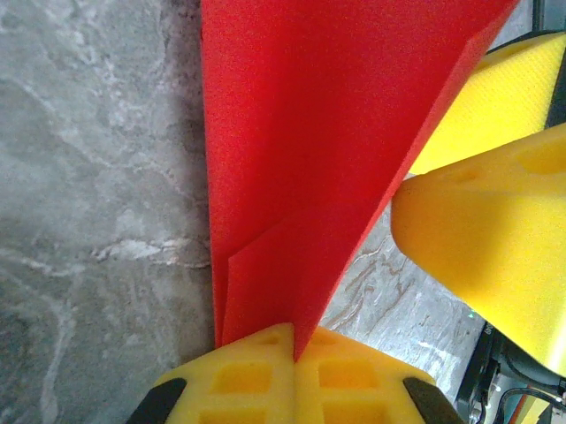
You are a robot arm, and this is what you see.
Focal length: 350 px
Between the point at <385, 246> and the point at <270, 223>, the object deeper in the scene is the point at <385, 246>.
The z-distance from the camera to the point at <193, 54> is 64 millimeters.
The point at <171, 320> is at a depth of 69 millimeters.
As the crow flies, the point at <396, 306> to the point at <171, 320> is 119 millimeters.
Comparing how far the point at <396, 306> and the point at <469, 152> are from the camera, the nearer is the point at <469, 152>.
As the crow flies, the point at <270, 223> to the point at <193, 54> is 35 millimeters.
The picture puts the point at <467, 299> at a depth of 65 millimeters.
